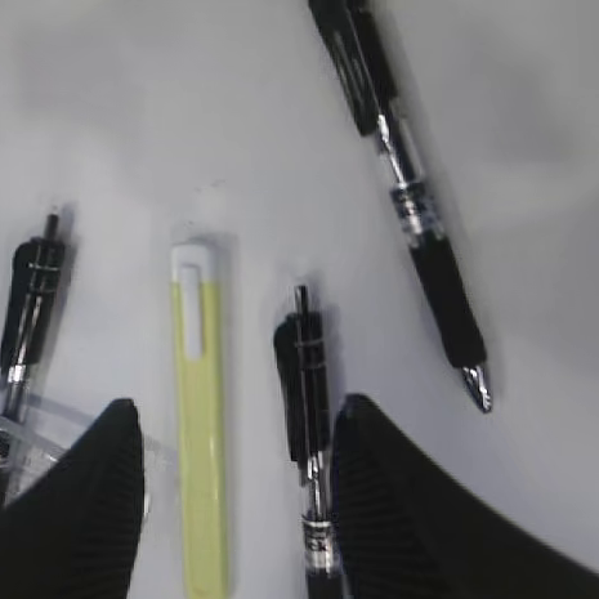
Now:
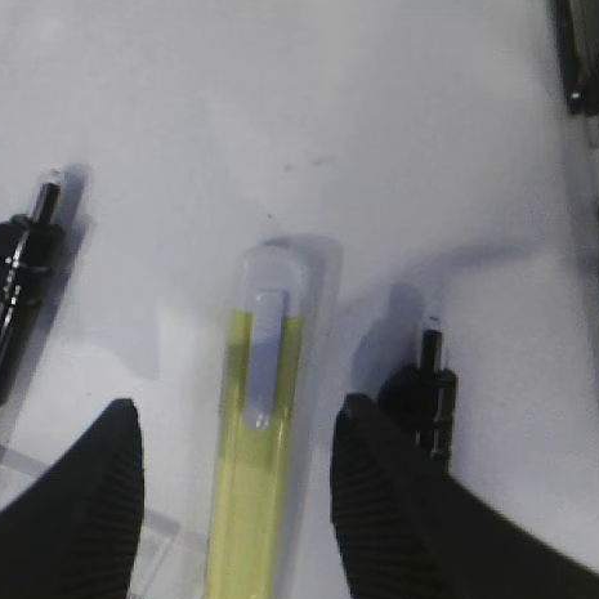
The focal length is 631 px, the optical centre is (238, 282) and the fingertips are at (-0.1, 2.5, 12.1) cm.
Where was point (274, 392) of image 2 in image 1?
[201, 335]
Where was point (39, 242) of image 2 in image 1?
[49, 252]
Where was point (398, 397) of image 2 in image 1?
[283, 329]
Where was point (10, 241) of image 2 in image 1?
[32, 253]
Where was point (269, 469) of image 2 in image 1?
[208, 389]
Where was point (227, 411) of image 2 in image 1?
[175, 352]
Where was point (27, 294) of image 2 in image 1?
[45, 286]
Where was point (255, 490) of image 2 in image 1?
[201, 406]
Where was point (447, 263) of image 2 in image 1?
[306, 240]
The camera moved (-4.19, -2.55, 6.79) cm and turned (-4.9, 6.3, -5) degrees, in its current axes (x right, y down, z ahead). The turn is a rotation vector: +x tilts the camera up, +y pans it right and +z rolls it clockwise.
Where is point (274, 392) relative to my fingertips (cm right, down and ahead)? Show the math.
Match in image 1: (201, 335)
Lens distortion: small
Without the rotation = (201, 335) rotated by (4.9, -6.3, 5) degrees = (129, 275)
Disparity in x = 129 − 274 = -145 px
Pixels from centre = 129 − 238 = -109 px
Depth = (focal length × move right − pixels from centre × move ahead) ÷ disparity = (631 × (-4.19) − (-109) × 6.79) ÷ (-145) = (-2643.89 − (-740.11)) ÷ (-145) = -1903.78 ÷ (-145) = 13.1 cm
Right of the camera = (x − centre x) × depth ÷ focal length = (274 − 238) × 13.1 ÷ 631 = 0.7 cm
Down from the camera = (y − centre y) × depth ÷ focal length = (392 − 282) × 13.1 ÷ 631 = 2.3 cm
Offset = (right, down, depth) − fingertips = (0.7, 2.3, 13.1) − (-0.1, 2.5, 12.1) = (0.8, -0.2, 1.0) cm
Would closing now pinch that exact spot? maybe
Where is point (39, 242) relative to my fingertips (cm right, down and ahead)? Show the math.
Match in image 1: (49, 252)
Lens distortion: small
Without the rotation = (49, 252) rotated by (4.9, -6.3, 5) degrees = (-26, 175)
Disparity in y = 175 − 242 = -67 px
Pixels from centre = 175 − 282 = -107 px
Depth = (focal length × move down − pixels from centre × move ahead) ÷ disparity = (631 × (-2.55) − (-107) × 6.79) ÷ (-67) = (-1609.05 − (-726.53)) ÷ (-67) = -882.52 ÷ (-67) = 13.2 cm
Right of the camera = (x − centre x) × depth ÷ focal length = (39 − 238) × 13.2 ÷ 631 = -4.2 cm
Down from the camera = (y − centre y) × depth ÷ focal length = (242 − 282) × 13.2 ÷ 631 = -0.8 cm
Offset = (right, down, depth) − fingertips = (-4.2, -0.8, 13.2) − (-0.1, 2.5, 12.1) = (-4.1, -3.3, 1.1) cm
Would closing now pinch that exact spot? no
